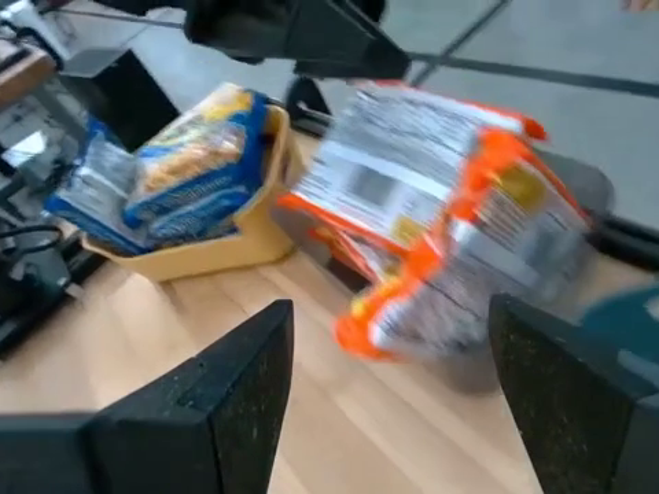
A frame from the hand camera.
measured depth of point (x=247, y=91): 44 cm
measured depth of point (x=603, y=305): 20 cm
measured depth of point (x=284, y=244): 40 cm
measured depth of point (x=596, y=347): 7 cm
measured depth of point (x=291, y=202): 31 cm
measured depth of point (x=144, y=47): 375 cm
